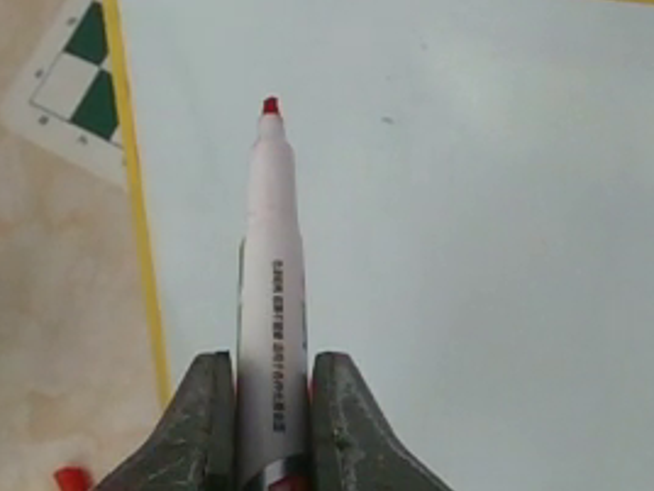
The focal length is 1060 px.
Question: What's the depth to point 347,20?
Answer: 0.289 m

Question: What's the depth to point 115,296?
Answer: 0.555 m

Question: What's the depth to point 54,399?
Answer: 0.549 m

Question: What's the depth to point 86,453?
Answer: 0.528 m

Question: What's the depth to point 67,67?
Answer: 0.631 m

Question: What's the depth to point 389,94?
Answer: 0.291 m

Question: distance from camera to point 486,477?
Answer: 0.334 m

